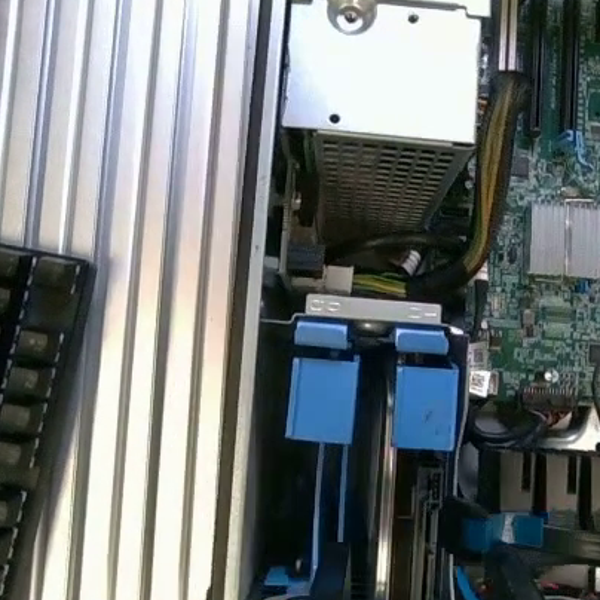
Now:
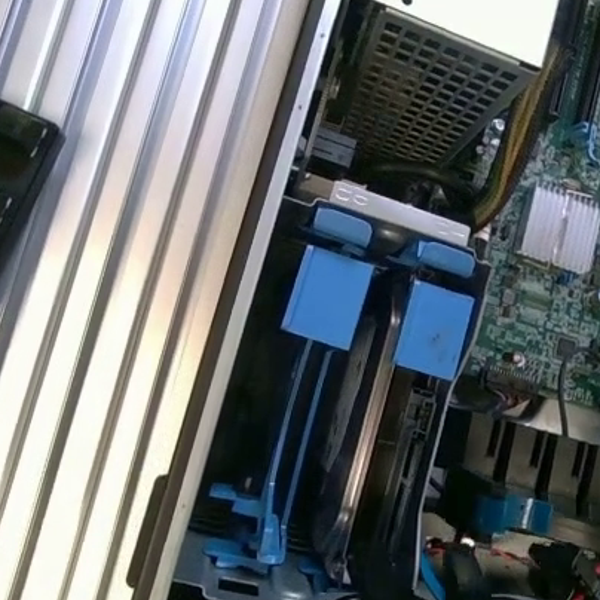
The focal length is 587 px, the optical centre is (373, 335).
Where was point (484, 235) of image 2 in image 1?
[483, 274]
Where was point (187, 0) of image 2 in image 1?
[175, 115]
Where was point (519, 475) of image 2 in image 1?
[559, 503]
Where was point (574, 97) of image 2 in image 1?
[554, 106]
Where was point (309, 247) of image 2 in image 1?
[295, 359]
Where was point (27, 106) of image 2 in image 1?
[61, 248]
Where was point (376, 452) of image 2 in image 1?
[396, 527]
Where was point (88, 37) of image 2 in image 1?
[98, 173]
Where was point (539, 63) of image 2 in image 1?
[471, 135]
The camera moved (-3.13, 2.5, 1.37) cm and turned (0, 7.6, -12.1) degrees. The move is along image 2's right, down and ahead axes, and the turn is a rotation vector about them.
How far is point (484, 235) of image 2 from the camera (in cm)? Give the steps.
Match in image 1: (483, 274)
Lens distortion: small
Corrected for the turn = (483, 274) rotated by (0, -7.6, 12.1) degrees = (415, 291)
Parallax in x = 415 - 484 = -69 px
Pixels from centre = 415 - 373 = 42 px
Depth = (focal length · move right - pixels from centre · move ahead) / parallax = (587 · (-3.13) - 42 · 1.37) / (-69) = (-1837.31 - 57.54) / (-69) = -1894.85 / (-69) = 27.5 cm
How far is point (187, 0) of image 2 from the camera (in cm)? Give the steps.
Match in image 1: (175, 115)
Lens distortion: small
Corrected for the turn = (175, 115) rotated by (0, -7.6, 12.1) degrees = (139, 57)
Parallax in y = 57 - 0 = 57 px
Pixels from centre = 57 - 335 = -278 px
Depth = (focal length · move down - pixels from centre · move ahead) / parallax = (587 · 2.5 - (-278) · 1.37) / 57 = (1467.5 - (-380.86)) / 57 = 1848.36 / 57 = 32.4 cm
